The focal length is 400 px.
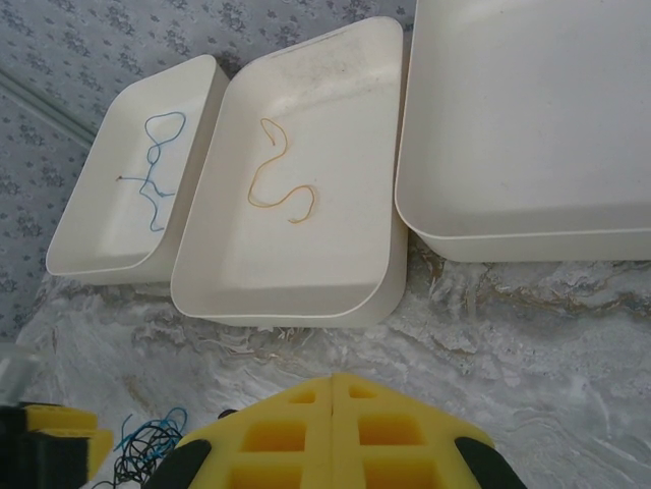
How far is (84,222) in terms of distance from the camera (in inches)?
25.18

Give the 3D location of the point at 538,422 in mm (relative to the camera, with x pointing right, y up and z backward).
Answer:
(161, -135, -299)

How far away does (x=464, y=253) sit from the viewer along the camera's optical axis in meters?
0.338

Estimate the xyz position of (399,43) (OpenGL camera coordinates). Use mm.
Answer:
(83, 231, -452)

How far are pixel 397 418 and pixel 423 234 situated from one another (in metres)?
0.261

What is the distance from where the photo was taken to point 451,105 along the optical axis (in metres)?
0.452

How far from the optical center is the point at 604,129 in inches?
14.27

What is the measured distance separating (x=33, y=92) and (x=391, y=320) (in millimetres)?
839

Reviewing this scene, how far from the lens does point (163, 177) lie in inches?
26.18

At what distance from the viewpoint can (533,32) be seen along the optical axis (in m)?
0.440

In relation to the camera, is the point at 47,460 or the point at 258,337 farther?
the point at 258,337

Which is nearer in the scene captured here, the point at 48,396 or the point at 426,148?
the point at 426,148

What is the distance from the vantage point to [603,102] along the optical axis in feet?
1.225

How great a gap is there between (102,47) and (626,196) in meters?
0.773

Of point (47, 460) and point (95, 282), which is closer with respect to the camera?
point (47, 460)

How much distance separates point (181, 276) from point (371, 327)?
0.719ft

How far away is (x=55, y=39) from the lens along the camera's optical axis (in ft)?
2.169
